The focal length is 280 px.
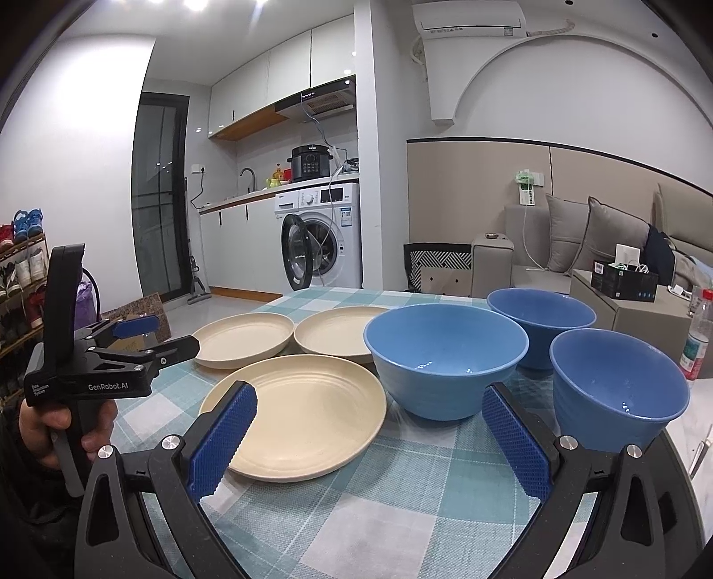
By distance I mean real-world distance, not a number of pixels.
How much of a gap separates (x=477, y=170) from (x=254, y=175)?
2.142m

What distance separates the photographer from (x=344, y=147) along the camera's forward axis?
6.412 feet

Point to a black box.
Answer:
(624, 281)

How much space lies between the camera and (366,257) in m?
1.587

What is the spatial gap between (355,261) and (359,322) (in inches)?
44.36

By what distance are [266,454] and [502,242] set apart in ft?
3.996

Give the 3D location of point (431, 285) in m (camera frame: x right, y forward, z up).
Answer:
(0.460, 2.008, 0.172)

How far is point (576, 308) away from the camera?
332mm

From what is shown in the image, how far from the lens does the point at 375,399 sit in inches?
10.63

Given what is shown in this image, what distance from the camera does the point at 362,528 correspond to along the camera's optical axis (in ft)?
0.493

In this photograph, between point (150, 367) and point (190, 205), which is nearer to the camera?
point (150, 367)

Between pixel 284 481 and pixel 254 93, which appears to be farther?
pixel 254 93

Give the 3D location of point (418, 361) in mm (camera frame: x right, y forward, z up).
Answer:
(60, 326, -64)

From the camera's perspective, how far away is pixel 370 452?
0.226 m

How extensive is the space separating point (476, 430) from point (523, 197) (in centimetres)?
173.7

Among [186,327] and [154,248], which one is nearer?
[186,327]

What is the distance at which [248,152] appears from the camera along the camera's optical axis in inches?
93.58

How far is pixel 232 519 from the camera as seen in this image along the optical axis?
0.474ft
